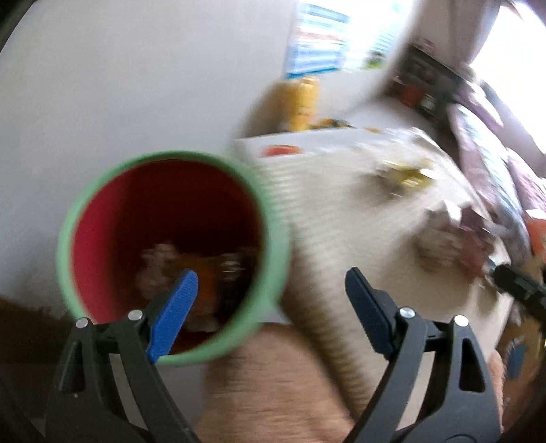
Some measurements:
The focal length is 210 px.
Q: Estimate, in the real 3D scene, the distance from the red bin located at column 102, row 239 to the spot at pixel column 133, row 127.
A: 23.8 centimeters
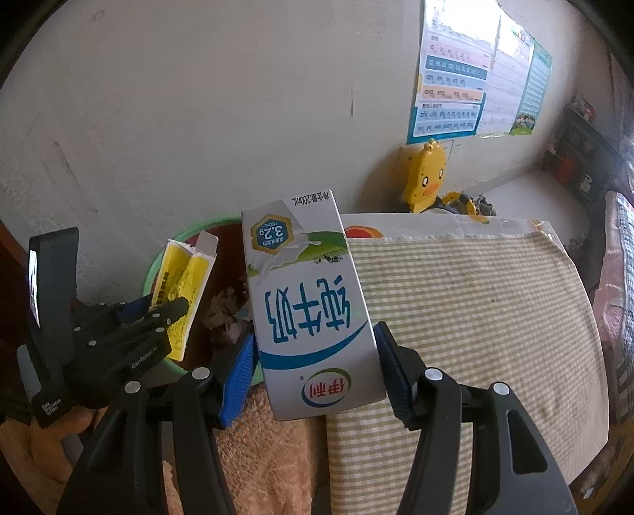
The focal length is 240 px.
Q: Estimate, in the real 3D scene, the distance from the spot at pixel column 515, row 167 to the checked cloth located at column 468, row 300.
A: 152.1 centimeters
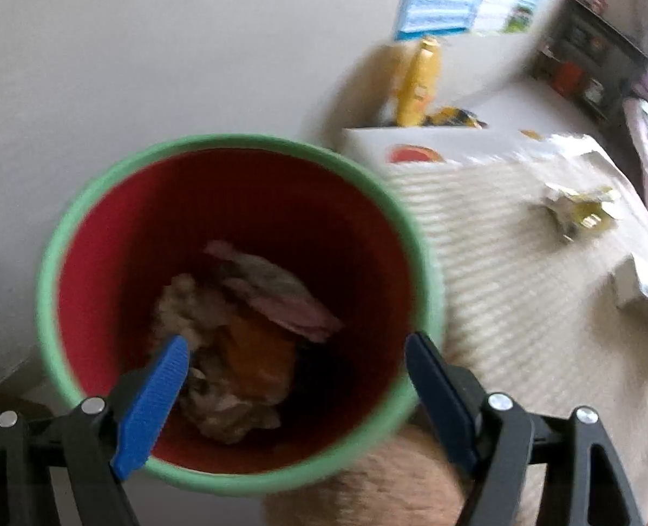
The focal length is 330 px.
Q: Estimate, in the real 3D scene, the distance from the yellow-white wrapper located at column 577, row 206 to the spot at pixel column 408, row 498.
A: 31.0 centimeters
